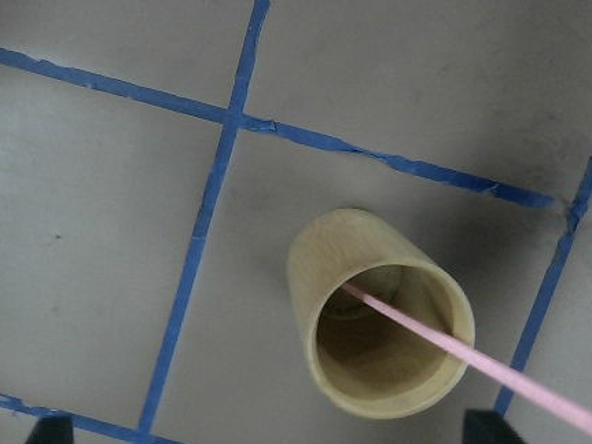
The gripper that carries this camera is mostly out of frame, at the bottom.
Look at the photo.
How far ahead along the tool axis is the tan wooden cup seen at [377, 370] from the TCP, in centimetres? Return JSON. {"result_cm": 19.0}
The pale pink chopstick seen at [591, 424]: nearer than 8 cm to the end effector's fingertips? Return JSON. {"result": false}
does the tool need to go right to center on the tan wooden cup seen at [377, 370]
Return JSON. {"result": true}
